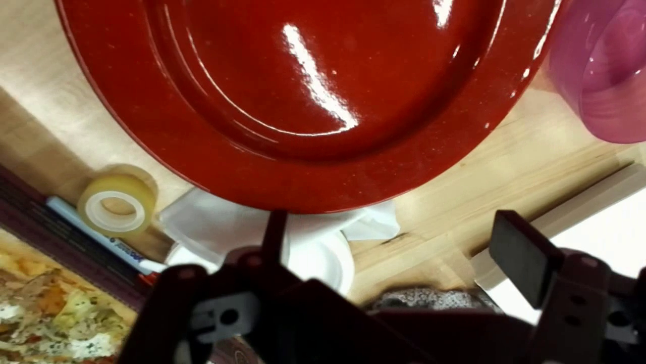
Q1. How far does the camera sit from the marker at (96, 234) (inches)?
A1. approx. 10.2 inches

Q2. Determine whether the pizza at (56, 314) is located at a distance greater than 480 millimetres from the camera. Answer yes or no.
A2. no

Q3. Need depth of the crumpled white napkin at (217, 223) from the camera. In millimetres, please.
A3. approx. 237 millimetres

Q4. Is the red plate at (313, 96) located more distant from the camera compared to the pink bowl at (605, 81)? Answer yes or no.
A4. no

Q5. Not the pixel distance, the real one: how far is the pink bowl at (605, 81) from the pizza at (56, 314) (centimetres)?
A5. approx. 43.5 centimetres

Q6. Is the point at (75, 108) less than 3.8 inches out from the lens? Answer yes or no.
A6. no

